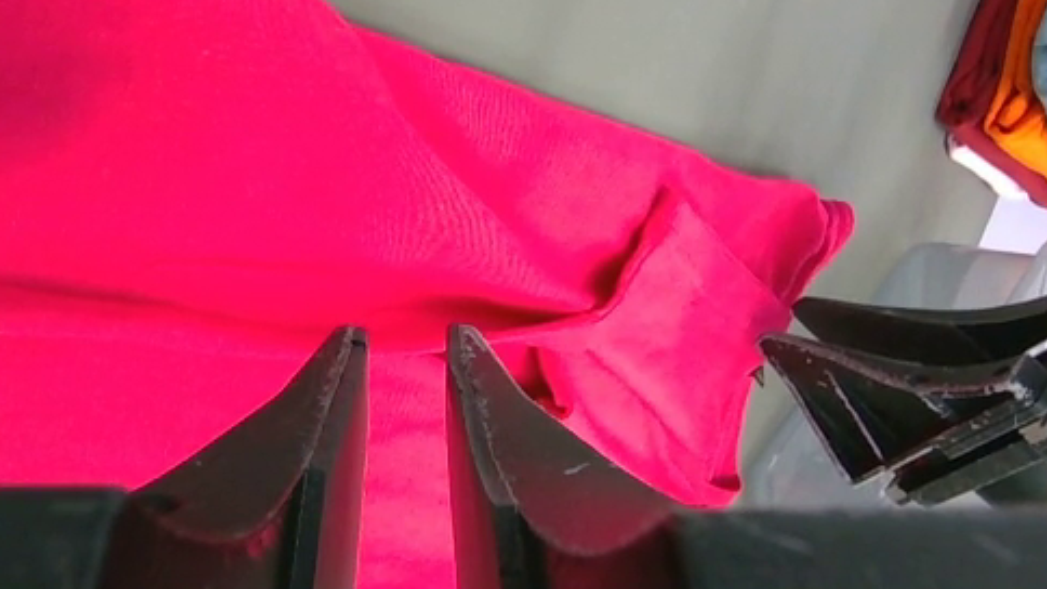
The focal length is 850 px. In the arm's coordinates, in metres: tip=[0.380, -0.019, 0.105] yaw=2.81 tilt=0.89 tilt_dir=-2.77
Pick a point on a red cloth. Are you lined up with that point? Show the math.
Red cloth: at (52, 169)
Where the gripper would land if it went straight down: (168, 229)
Error right in the picture ≈ -0.026 m
Error up in the picture ≈ 0.021 m
Picture right, in the arm's axes = (cos(yaw), sin(yaw)) = (cos(2.81), sin(2.81)) = (-0.946, 0.326)
Picture up, in the arm's axes = (-sin(yaw), cos(yaw)) = (-0.326, -0.946)
Move = error right × picture right + error up × picture up = -0.026 × (-0.946, 0.326) + 0.021 × (-0.326, -0.946) = (0.018, -0.028) m
Goal = tip + move = (0.380, -0.019) + (0.018, -0.028) = (0.398, -0.047) m
Distance to move = √(0.018² + (-0.028)²) = 0.033 m
Lined up (within 0.02 m)? 0.033 ≥ 0.02, so no
